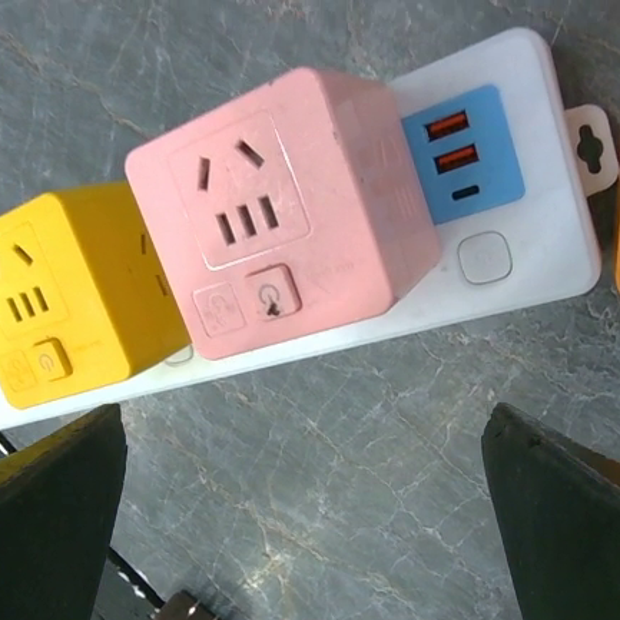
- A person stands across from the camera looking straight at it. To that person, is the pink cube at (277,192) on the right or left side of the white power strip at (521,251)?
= right
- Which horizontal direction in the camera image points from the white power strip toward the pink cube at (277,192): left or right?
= left
